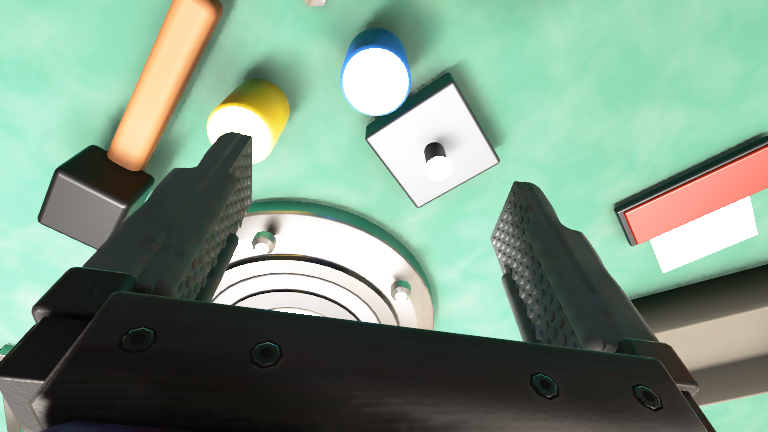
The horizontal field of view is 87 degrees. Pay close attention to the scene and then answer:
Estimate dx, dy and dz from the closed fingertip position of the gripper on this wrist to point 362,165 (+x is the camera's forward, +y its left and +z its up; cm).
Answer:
(20.5, 1.8, 3.5)

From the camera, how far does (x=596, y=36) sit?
30.0cm

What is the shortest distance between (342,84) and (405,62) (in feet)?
0.14

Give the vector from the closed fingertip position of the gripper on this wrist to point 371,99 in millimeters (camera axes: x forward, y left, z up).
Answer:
(112, 7, 67)

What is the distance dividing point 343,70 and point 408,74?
41mm

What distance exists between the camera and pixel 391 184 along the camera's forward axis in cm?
36.9

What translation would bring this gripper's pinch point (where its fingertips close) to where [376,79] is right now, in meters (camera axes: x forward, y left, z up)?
(0.105, 0.004, 0.077)

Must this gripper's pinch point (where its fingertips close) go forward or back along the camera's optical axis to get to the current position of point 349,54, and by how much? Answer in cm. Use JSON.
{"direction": "forward", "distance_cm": 10.0}

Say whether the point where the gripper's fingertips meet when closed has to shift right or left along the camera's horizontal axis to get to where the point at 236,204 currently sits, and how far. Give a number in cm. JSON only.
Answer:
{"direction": "left", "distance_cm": 4.6}

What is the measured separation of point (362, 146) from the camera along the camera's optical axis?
34.8cm

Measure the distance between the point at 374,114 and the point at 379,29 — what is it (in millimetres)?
69

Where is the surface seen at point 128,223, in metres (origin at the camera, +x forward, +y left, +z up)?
(0.091, 0.057, -0.002)

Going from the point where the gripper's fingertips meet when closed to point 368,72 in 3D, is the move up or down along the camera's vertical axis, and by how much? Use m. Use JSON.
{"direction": "up", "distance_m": 0.081}

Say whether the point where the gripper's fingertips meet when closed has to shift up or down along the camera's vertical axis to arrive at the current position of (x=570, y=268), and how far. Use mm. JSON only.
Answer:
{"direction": "down", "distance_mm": 24}

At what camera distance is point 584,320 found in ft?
0.31

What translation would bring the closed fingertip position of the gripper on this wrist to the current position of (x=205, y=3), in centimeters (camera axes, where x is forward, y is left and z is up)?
(9.9, 11.0, 12.3)

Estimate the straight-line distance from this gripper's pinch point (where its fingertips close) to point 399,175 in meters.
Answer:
0.18

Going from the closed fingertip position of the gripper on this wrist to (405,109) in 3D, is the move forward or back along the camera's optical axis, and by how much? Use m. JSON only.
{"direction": "forward", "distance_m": 0.153}

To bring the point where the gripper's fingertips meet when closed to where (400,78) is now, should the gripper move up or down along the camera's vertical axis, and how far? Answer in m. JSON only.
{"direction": "up", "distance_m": 0.078}

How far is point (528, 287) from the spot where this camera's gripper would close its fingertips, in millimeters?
62
